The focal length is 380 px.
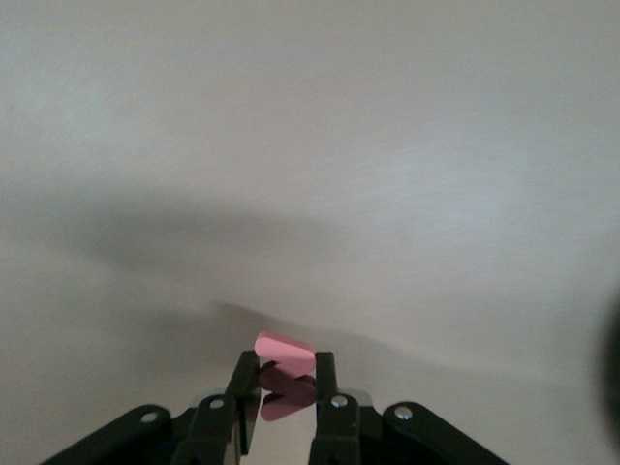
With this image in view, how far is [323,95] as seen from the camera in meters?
0.20

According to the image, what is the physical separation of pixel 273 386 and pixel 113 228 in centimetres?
12.7

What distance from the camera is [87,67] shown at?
0.20 metres

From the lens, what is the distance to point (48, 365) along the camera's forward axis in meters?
0.21

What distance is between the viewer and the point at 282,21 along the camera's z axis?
200 mm

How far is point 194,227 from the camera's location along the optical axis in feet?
0.68

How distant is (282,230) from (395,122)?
0.280 feet

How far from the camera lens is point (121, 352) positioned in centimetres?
21.0

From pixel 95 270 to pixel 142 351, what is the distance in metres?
0.05

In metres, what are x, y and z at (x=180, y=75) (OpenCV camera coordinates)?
(-0.071, -0.086, 0.201)

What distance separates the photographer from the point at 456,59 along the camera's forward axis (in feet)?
0.67

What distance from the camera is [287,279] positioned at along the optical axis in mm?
209

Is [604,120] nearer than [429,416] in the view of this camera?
No

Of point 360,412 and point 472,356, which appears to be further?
point 472,356

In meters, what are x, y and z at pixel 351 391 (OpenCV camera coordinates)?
(0.022, 0.089, 0.210)

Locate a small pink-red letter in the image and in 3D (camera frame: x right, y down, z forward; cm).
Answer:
[284,347], at (-1.1, 4.4, 14.6)

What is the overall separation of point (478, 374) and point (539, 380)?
0.04m
